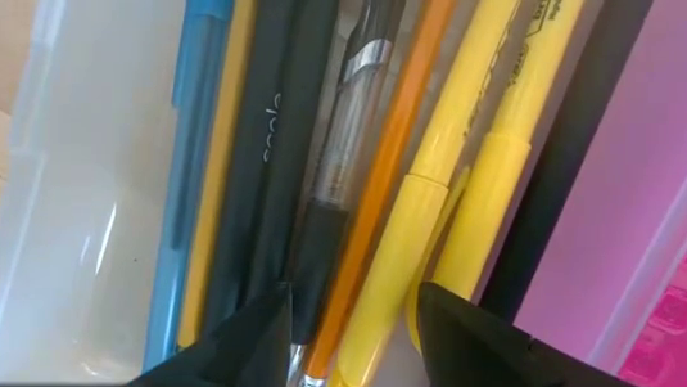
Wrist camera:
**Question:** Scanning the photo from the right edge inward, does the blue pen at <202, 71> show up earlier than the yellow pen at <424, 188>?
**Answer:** no

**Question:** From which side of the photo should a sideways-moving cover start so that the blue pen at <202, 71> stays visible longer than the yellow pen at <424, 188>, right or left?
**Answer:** right

